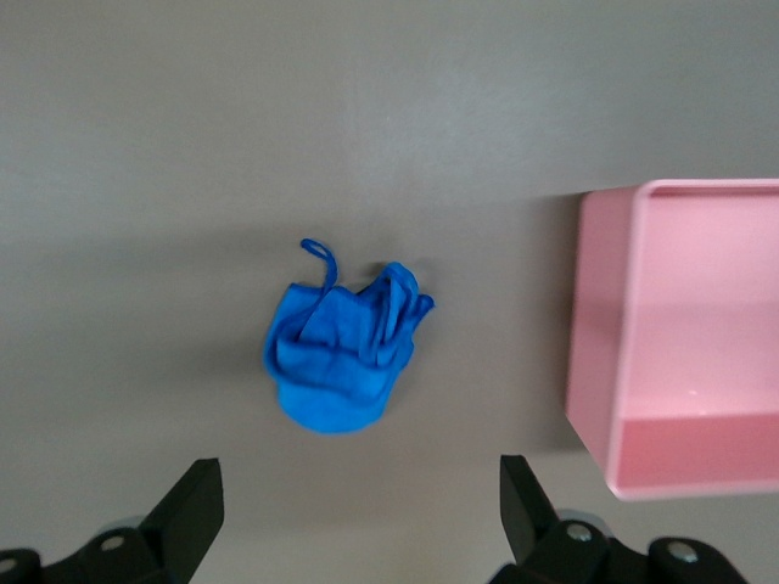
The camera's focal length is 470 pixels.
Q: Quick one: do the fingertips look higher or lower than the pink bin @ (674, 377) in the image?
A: Lower
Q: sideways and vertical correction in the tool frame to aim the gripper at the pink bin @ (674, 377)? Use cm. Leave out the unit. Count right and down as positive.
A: (28.4, 5.3)
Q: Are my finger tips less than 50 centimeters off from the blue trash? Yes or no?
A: Yes
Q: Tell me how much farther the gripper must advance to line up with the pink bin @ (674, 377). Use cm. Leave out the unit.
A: 27.7
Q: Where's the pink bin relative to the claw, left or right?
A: right
